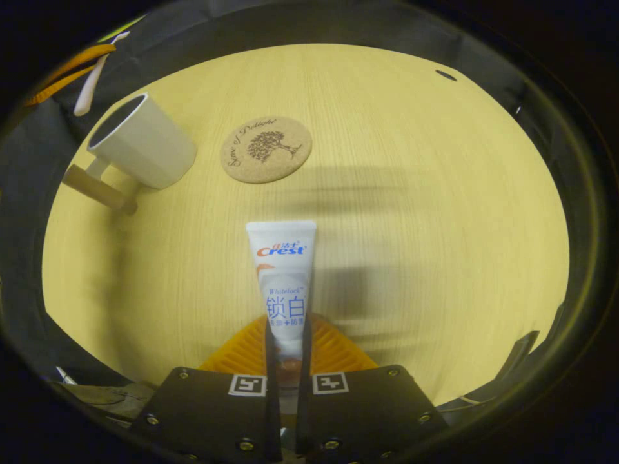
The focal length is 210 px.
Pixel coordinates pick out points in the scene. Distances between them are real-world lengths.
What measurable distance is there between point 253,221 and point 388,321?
152mm

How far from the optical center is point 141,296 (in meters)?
0.17

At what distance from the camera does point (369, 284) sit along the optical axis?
0.16 metres

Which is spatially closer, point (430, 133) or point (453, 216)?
point (453, 216)

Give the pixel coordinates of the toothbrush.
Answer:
(90,89)

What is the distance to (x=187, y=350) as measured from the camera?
15.0 cm

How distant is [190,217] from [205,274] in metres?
0.07

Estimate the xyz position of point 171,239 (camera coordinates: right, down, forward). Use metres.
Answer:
(-0.142, 0.005, 0.188)

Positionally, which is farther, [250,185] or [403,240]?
[250,185]

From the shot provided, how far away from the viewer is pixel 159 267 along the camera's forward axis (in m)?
0.18

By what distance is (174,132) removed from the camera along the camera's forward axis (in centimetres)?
16.6

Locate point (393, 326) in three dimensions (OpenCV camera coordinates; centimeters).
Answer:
(7.1, 8.4, 14.9)

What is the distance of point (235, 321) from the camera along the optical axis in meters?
0.16

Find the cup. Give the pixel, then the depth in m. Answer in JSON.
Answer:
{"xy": [143, 144], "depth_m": 0.133}

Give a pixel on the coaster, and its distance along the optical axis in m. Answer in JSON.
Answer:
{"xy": [267, 148], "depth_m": 0.207}

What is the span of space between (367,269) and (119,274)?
28.6 cm

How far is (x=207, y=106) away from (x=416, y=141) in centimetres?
31.4

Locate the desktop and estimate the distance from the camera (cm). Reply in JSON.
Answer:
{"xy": [421, 213], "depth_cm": 17.5}

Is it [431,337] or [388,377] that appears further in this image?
[431,337]

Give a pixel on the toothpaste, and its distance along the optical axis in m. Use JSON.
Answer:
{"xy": [281, 270], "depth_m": 0.122}

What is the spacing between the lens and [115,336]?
15.5 centimetres

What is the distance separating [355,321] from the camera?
15.3 cm
